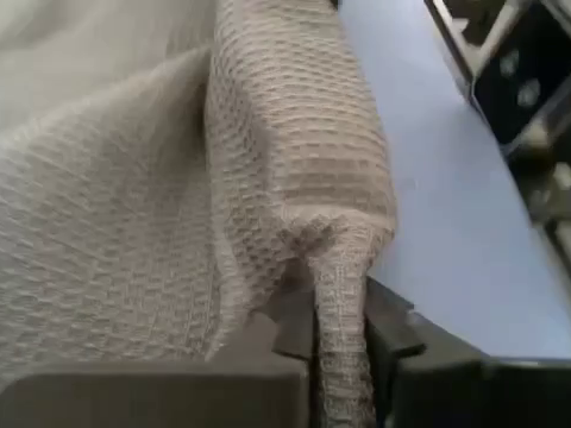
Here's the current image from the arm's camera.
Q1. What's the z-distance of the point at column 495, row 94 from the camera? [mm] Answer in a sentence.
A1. Seen from the camera, the point at column 495, row 94 lies at a depth of 143mm.

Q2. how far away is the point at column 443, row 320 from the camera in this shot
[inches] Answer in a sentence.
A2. The z-distance from the camera to the point at column 443, row 320 is 4.2in.

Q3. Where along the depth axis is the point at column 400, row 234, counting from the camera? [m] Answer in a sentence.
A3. The point at column 400, row 234 appears at a camera distance of 0.122m.

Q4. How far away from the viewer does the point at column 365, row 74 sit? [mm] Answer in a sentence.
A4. Along the camera's viewing axis, the point at column 365, row 74 is 175mm out.

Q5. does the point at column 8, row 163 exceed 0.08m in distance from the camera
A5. Yes

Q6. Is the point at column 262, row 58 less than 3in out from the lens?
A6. No

